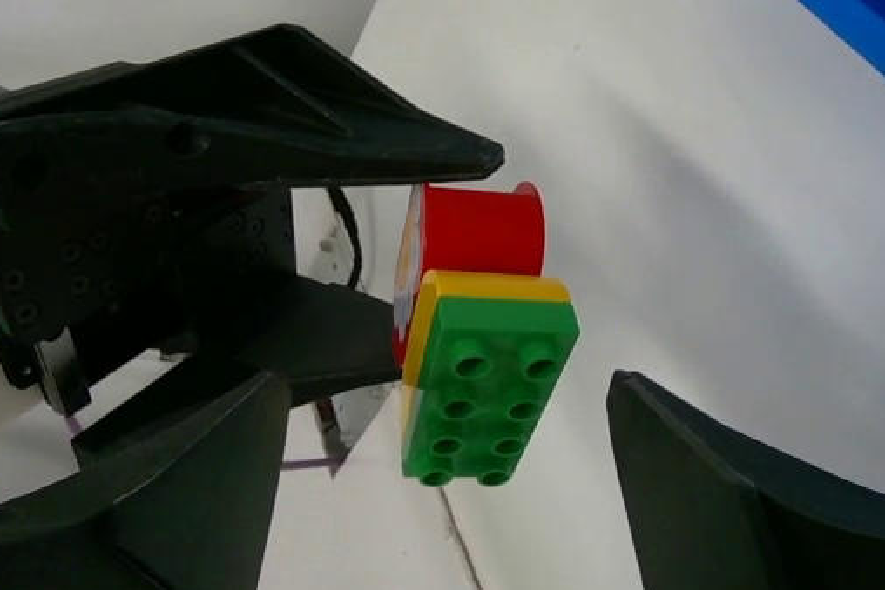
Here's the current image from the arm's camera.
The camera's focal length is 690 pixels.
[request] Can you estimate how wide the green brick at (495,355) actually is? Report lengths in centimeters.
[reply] 3.0cm.
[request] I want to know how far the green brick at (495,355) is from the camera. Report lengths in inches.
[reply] 6.0in.
